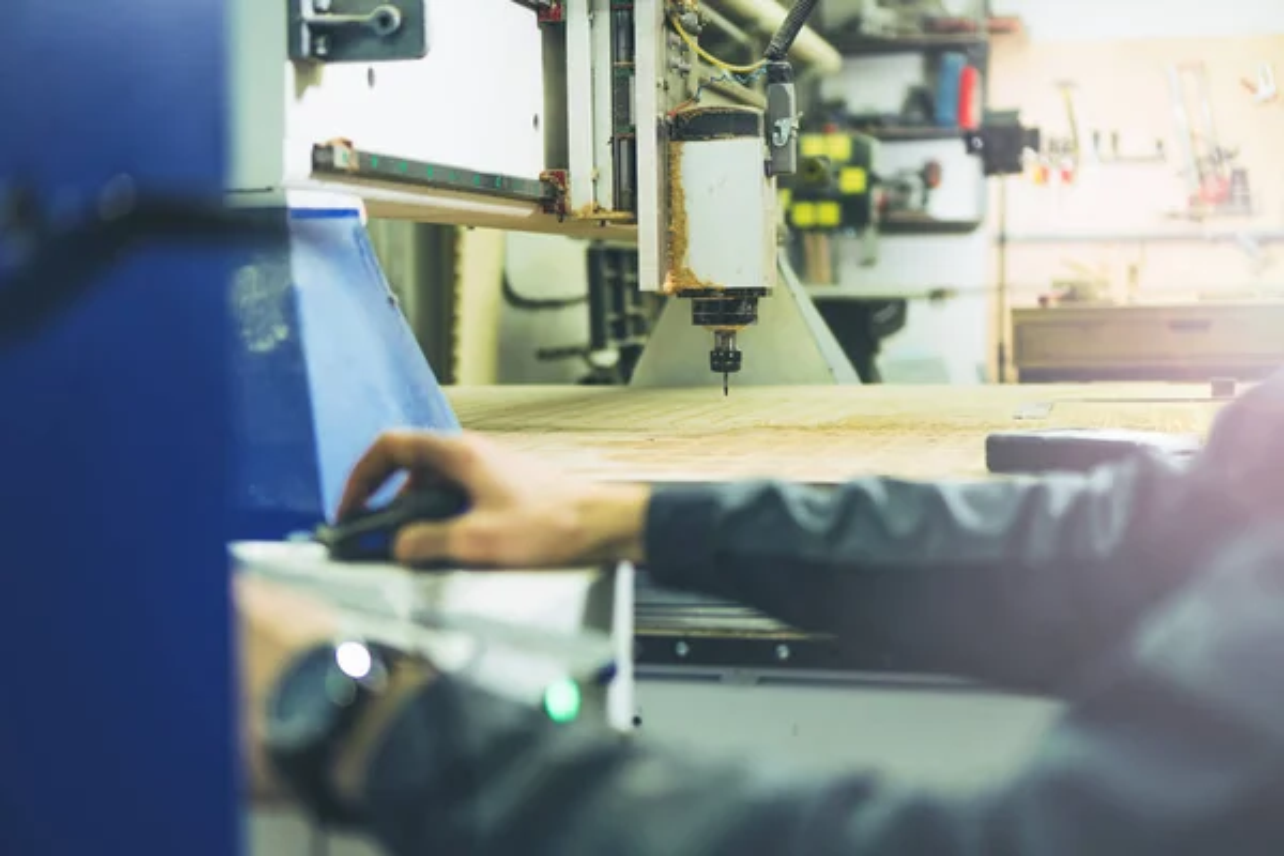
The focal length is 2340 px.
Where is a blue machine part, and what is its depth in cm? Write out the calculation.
Pixel: (319, 371)
Edge pixels: (294, 529), (345, 212)
Apparent span = sqrt((345 - 294)**2 + (529 - 212)**2) = 321 px
Real span ~ 35.0 cm
Depth = focal length * real span / apparent span = 2340 * 35.0 / 321 = 255.1 cm
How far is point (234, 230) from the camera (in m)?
1.61
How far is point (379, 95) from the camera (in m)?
2.87
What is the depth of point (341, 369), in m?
2.60
